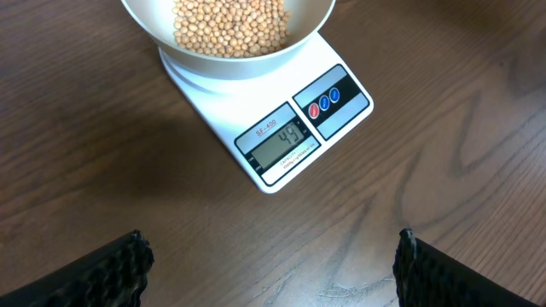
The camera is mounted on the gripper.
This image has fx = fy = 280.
| lateral correction for the scale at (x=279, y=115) | right 0.4 cm |
| lateral correction for the white bowl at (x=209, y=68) | left 4.7 cm |
| the scale forward separation from the jaw tips along the tool axis | 18.8 cm |
| fingertip plane to the white bowl | 13.7 cm |
| in-hand camera vertical offset from the tool axis to the white bowl | up 3.9 cm |
